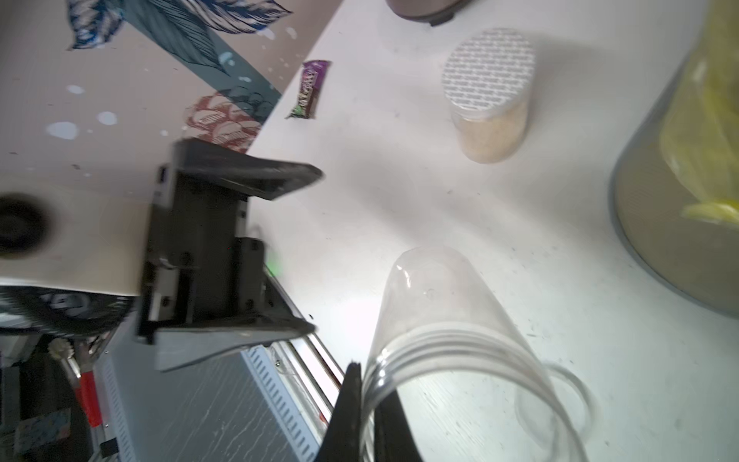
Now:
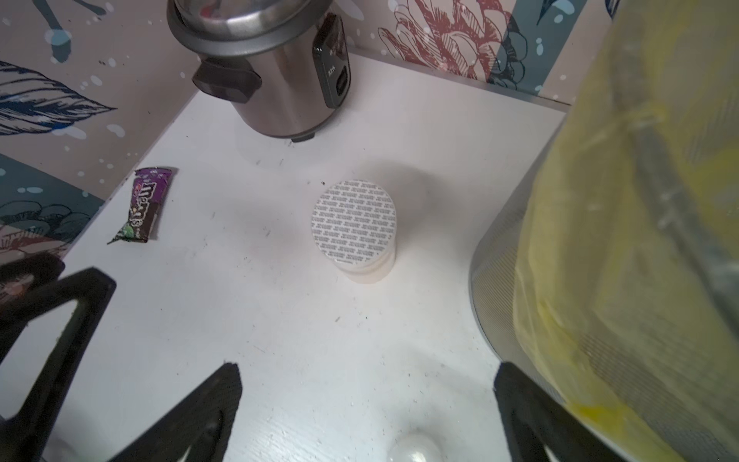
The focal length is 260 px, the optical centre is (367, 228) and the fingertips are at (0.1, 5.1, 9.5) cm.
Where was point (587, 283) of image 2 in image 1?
out of view
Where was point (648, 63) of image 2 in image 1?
out of view
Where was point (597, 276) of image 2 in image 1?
out of view
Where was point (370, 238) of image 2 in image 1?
[501, 85]
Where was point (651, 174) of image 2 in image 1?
out of view
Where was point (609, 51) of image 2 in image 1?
out of view
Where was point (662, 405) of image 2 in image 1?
out of view
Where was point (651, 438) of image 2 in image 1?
out of view
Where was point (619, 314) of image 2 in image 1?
out of view
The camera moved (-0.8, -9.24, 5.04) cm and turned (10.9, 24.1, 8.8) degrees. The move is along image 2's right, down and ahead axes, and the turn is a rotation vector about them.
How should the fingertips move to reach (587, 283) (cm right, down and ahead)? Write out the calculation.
Same point in image 1: out of view, so can't triangulate
Depth by eye ≈ 10.9 cm
Right of the camera = (x - centre x) × depth / focal length = (587 - 367) × 10.9 / 260 = 9.2 cm
Down from the camera = (y - centre y) × depth / focal length = (283 - 228) × 10.9 / 260 = 2.3 cm
Offset = (right, down, depth) - fingertips = (9.2, 2.3, 10.9) - (0.1, 5.1, 9.5) = (9.1, -2.8, 1.4) cm
Between the fingers? no
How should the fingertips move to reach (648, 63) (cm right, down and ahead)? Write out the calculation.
Same point in image 1: out of view, so can't triangulate
Depth by eye ≈ 8.4 cm
Right of the camera ≈ 9.2 cm
Down from the camera ≈ -5.0 cm
Offset = (right, down, depth) - fingertips = (9.2, -5.0, 8.4) - (0.1, 5.1, 9.5) = (9.1, -10.1, -1.1) cm
Between the fingers? no
